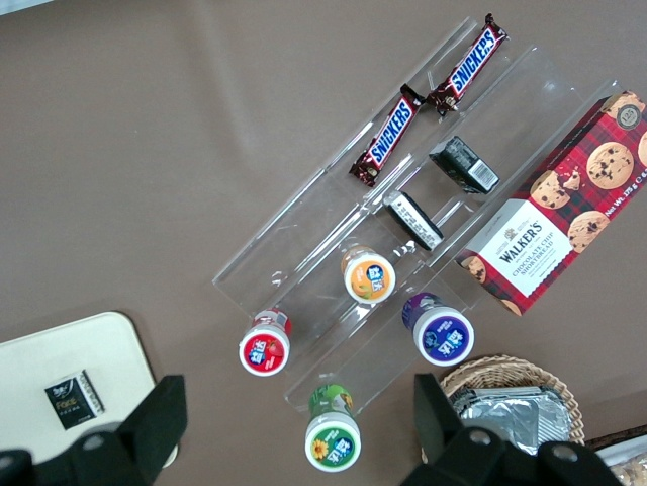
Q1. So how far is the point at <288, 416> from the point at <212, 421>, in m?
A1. Approx. 0.11 m

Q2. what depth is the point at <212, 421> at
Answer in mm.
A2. Approx. 591 mm

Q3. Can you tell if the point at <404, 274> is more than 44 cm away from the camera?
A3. Yes

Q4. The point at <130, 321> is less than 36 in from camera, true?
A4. Yes

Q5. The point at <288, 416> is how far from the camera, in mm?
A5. Approx. 594 mm

